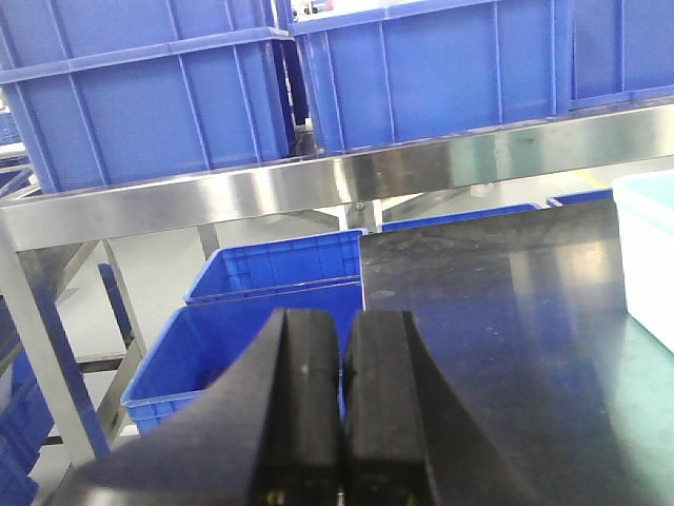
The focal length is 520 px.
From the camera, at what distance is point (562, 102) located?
2.119ft

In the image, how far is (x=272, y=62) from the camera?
64.9 centimetres

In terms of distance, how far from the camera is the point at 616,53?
2.366ft

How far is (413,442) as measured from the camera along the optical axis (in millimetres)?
76

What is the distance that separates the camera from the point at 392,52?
630 millimetres

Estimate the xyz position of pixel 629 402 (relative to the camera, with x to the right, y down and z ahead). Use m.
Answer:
(0.178, 0.103, 0.310)

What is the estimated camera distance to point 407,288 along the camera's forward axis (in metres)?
0.490

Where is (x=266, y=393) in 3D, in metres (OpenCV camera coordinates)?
(-0.009, 0.026, 0.082)

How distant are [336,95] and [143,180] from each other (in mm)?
264

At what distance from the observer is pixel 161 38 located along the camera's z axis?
0.617 meters

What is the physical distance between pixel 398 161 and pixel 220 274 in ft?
2.779

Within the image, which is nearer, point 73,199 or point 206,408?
point 206,408

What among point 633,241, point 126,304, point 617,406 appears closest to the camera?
point 617,406

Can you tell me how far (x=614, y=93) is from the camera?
0.737 metres

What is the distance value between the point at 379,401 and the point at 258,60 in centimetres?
59.3

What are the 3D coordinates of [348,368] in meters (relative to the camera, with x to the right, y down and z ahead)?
(0.004, 0.027, 0.099)

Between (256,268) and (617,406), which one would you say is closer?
(617,406)

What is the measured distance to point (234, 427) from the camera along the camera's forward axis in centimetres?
7.2

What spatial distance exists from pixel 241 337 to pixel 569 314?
0.818 m

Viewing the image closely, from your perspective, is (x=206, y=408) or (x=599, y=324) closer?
(x=206, y=408)

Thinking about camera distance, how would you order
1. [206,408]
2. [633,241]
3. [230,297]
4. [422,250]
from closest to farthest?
[206,408], [633,241], [422,250], [230,297]

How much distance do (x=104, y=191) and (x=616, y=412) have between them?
0.558 m

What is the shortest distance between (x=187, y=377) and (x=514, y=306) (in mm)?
752
